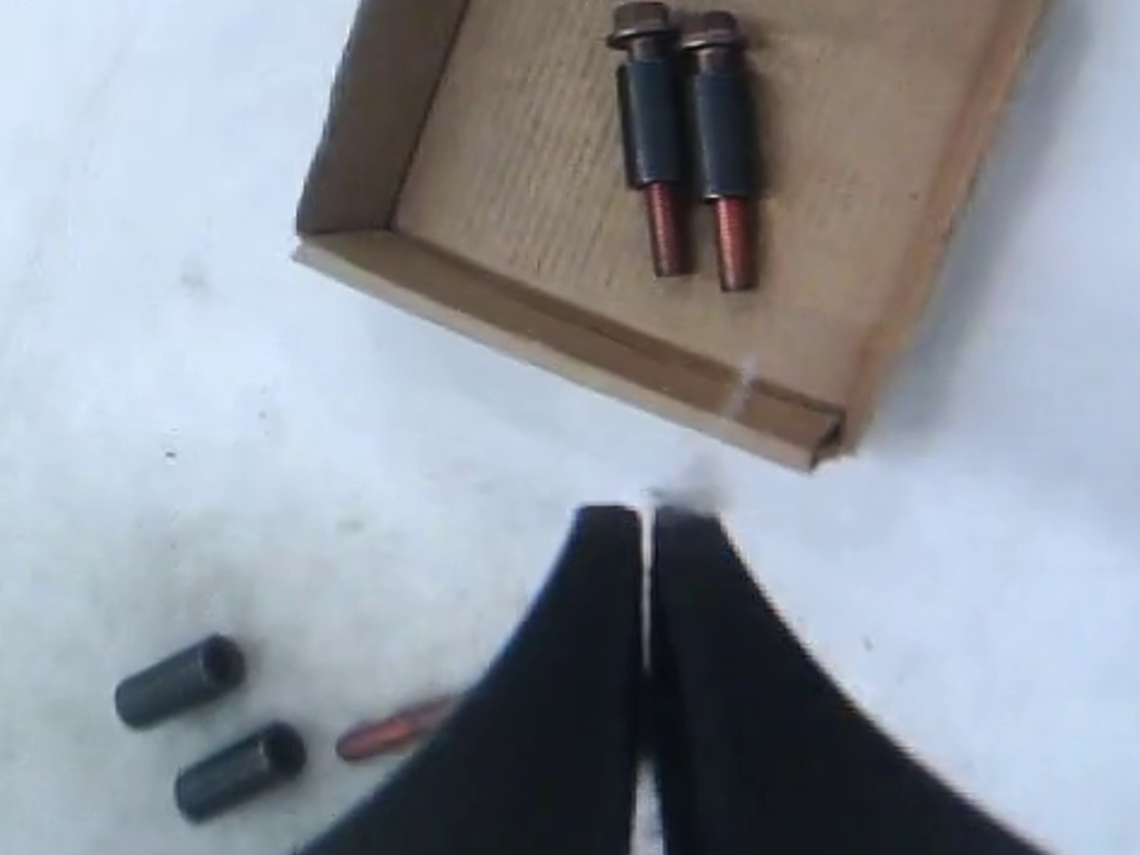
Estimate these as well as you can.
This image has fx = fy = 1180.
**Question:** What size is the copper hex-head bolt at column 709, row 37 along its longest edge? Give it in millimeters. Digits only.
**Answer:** 70

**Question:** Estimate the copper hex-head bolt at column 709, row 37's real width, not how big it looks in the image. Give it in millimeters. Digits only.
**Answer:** 15

